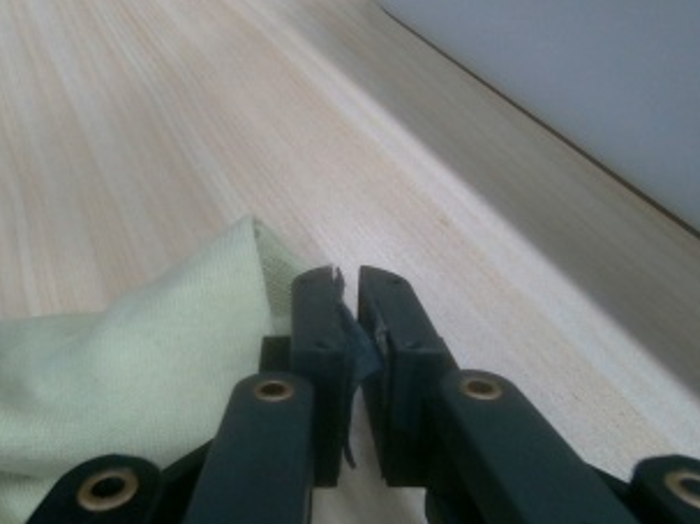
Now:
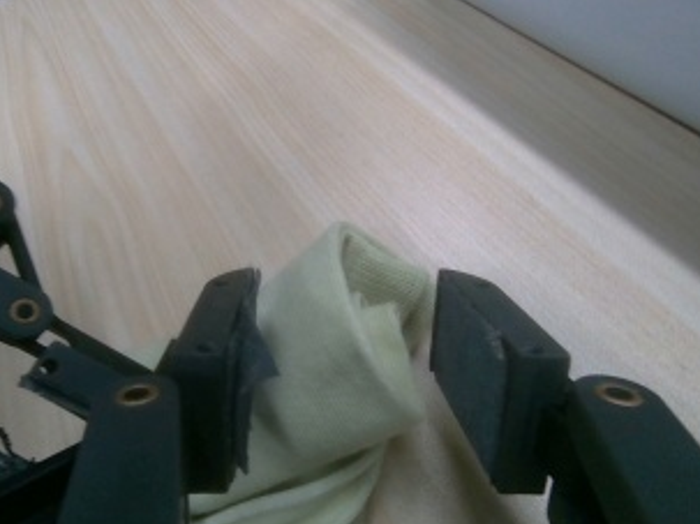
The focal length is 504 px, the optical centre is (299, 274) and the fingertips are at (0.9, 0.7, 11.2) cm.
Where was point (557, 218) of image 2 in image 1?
[469, 239]
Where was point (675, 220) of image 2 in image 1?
[579, 250]
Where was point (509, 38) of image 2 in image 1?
[439, 62]
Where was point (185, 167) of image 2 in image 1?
[96, 157]
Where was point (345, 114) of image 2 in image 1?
[270, 118]
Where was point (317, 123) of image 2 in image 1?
[240, 124]
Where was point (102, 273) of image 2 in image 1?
out of view
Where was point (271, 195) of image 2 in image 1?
[183, 192]
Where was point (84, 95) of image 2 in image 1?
out of view
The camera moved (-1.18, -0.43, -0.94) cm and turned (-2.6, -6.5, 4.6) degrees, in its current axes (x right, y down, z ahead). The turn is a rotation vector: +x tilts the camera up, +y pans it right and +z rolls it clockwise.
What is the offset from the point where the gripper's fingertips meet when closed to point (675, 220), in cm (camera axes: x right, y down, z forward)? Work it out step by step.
In image 1: (579, 250)
Lens distortion: small
Without the rotation = (579, 250) rotated by (2.6, 6.5, -4.6) degrees = (657, 198)
Disparity in y = 198 − 220 = -22 px
Pixels from centre = 198 − 274 = -76 px
Depth = (focal length × move down − pixels from centre × move ahead) ÷ disparity = (504 × (-0.43) − (-76) × (-0.94)) ÷ (-22) = (-216.72 − 71.44) ÷ (-22) = -288.16 ÷ (-22) = 13.1 cm
Right of the camera = (x − centre x) × depth ÷ focal length = (675 − 299) × 13.1 ÷ 504 = 9.8 cm
Down from the camera = (y − centre y) × depth ÷ focal length = (220 − 274) × 13.1 ÷ 504 = -1.4 cm
From the fingertips = (right, down, depth) − fingertips = (9.8, -1.4, 13.1) − (0.9, 0.7, 11.2) = (8.9, -2.1, 1.9) cm
If I closed now, would that point be between the fingertips? no
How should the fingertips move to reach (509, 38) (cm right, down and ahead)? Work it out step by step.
In image 1: (439, 62)
Lens distortion: small
Without the rotation = (439, 62) rotated by (2.6, 6.5, -4.6) degrees = (487, 12)
Disparity in y = 12 − 38 = -26 px
Pixels from centre = 12 − 274 = -262 px
Depth = (focal length × move down − pixels from centre × move ahead) ÷ disparity = (504 × (-0.43) − (-262) × (-0.94)) ÷ (-26) = (-216.72 − 246.28) ÷ (-26) = -463 ÷ (-26) = 17.8 cm
Right of the camera = (x − centre x) × depth ÷ focal length = (509 − 299) × 17.8 ÷ 504 = 7.4 cm
Down from the camera = (y − centre y) × depth ÷ focal length = (38 − 274) × 17.8 ÷ 504 = -8.3 cm
From the fingertips = (right, down, depth) − fingertips = (7.4, -8.3, 17.8) − (0.9, 0.7, 11.2) = (6.5, -9.0, 6.6) cm
If I closed now, would that point be between the fingertips? no
